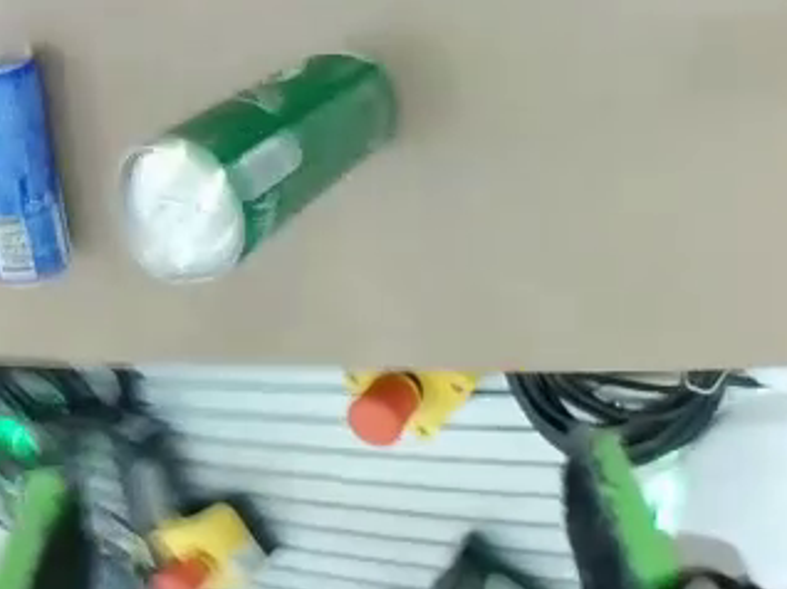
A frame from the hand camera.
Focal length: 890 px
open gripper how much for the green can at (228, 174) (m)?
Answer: Maybe 0.047 m.
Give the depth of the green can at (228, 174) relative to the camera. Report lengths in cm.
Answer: It's roughly 28.2 cm from the lens.
